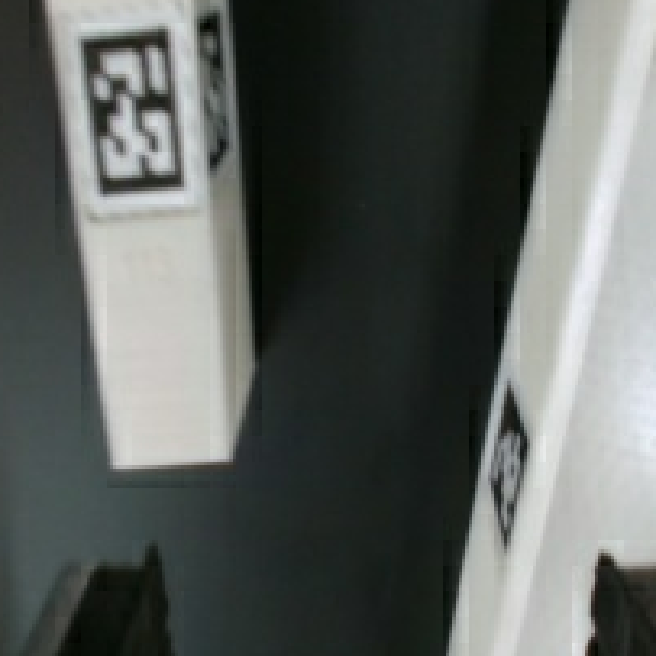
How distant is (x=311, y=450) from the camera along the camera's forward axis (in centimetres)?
16.5

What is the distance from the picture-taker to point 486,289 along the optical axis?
0.488ft

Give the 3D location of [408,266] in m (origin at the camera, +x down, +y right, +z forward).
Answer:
(-0.010, 0.024, 0.149)

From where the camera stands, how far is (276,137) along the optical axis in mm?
142

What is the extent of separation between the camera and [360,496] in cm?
16.8

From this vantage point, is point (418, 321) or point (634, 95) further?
point (418, 321)

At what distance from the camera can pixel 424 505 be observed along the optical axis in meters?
0.167

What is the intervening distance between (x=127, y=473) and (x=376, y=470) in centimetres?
8.2

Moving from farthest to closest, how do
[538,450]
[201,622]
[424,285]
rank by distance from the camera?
[201,622] → [424,285] → [538,450]

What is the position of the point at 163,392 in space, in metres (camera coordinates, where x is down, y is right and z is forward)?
(0.009, -0.040, 0.127)

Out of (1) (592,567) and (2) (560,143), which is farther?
(1) (592,567)

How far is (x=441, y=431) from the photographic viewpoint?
16.1 centimetres

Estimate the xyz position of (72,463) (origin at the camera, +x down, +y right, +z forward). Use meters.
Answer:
(0.025, -0.084, 0.171)

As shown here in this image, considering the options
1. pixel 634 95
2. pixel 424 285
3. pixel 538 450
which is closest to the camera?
pixel 634 95

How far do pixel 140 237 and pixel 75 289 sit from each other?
5.0cm

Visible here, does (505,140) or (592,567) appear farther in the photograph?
(592,567)

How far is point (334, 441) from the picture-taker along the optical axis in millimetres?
163

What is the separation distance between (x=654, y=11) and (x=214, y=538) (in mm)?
148

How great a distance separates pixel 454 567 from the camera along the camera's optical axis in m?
0.172

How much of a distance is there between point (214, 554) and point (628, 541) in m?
0.134

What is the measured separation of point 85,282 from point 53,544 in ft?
0.193

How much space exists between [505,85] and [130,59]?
0.093m

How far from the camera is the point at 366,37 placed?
13.5 cm
